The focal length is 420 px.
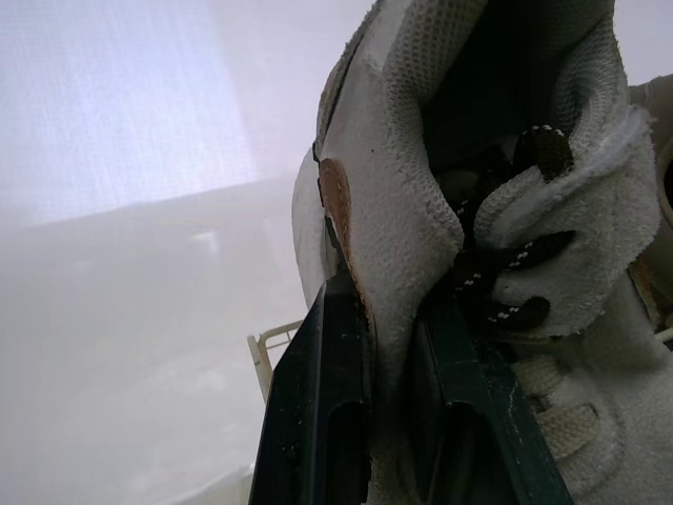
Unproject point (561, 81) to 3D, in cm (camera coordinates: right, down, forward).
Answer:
(4.0, -3.0, 7.4)

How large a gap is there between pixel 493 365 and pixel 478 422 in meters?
0.010

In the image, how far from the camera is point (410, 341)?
69 millimetres

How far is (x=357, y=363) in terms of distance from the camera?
0.200 feet

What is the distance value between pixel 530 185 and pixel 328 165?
0.036 metres

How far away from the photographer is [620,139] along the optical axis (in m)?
0.061

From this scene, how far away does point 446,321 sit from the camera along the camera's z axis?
6.7 cm

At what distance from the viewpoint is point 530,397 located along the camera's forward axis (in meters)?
0.078

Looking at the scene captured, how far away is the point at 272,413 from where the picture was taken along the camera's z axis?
6.1 cm

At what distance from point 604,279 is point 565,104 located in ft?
0.106

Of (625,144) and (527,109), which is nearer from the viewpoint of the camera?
(625,144)

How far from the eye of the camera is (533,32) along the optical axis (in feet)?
0.240

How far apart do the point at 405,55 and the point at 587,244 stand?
0.132 ft

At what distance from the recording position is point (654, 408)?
8.4cm

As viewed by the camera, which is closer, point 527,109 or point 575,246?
point 575,246

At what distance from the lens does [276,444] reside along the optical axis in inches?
2.26

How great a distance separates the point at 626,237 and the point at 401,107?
1.58 inches

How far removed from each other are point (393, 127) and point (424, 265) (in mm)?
22

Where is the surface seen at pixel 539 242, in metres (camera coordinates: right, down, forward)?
(0.031, -0.001, 0.063)

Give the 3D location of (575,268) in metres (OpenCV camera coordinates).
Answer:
(0.038, 0.003, 0.065)
